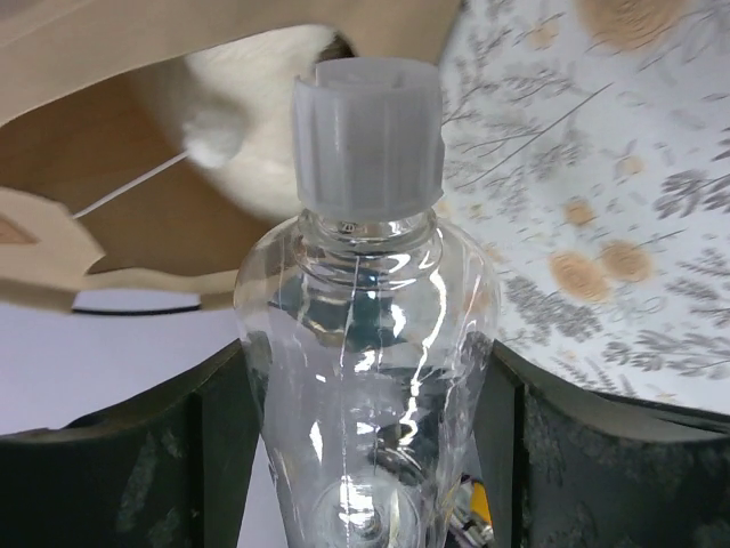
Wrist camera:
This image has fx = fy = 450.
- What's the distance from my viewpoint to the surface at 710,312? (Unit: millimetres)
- It's about 232 mm away.
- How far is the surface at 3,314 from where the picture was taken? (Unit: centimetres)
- 74.8 cm, roughly.
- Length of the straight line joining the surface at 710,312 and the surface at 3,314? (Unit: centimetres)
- That's roughly 95.1 cm.
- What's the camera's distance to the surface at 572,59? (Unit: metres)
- 0.207 m or so.
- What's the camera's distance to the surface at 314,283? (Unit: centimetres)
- Maybe 10.0 cm.
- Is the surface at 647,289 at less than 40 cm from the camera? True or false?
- True.
